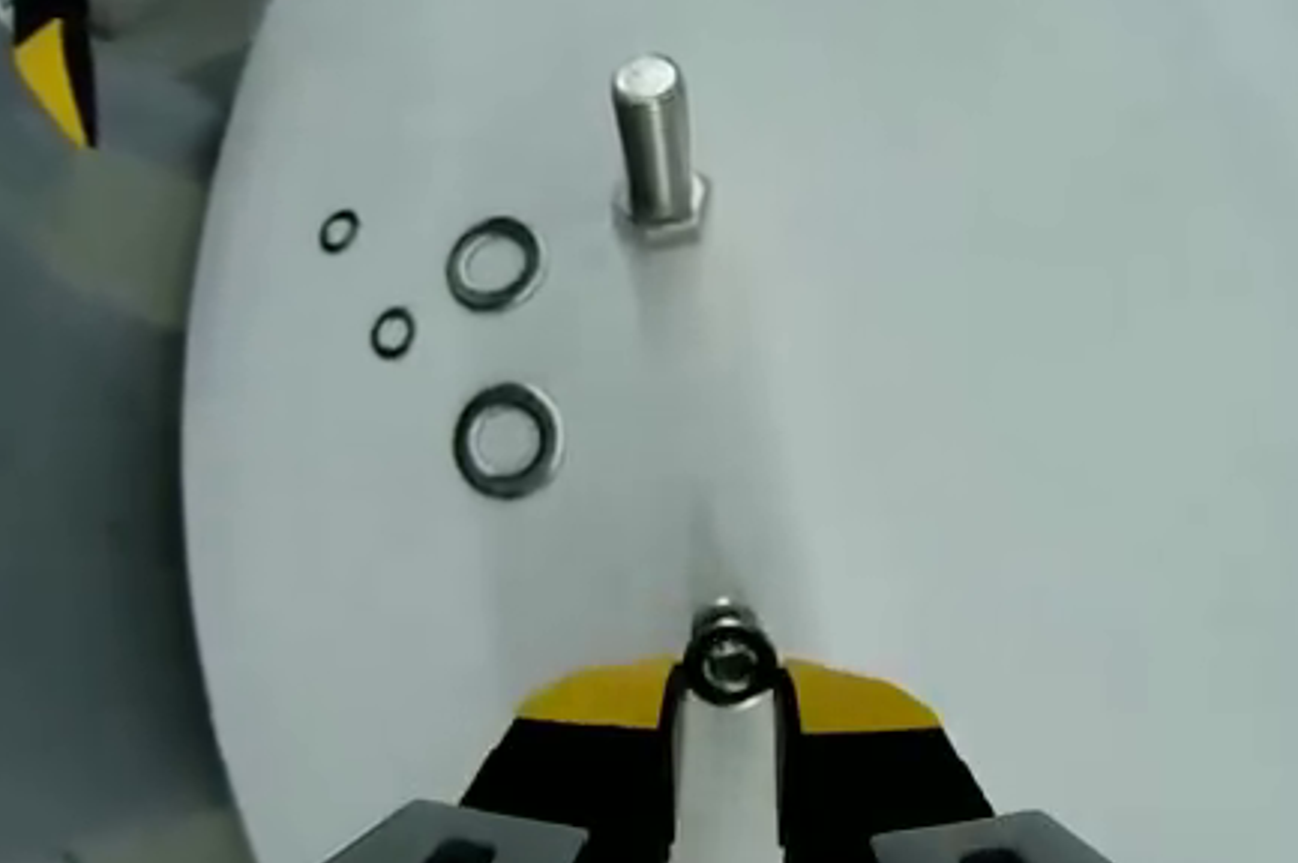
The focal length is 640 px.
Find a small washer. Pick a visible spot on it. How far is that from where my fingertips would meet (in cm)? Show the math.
Where the fingertips would meet: at (722, 681), depth ≈ 12.5 cm
Small washer: at (523, 400), depth ≈ 19.3 cm
Ahead = object depth − fingertip depth = 19.3 − 12.5 = 6.8 cm
Right of the fingertips ≈ -6.0 cm
Down from the fingertips ≈ -5.9 cm
Total distance = √(ahead² + right² + down²) = √(6.8² + (-6.0)² + (-5.9)²) = 10.8 cm
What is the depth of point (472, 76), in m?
0.23
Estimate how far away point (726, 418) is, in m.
0.19
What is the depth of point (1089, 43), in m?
0.24
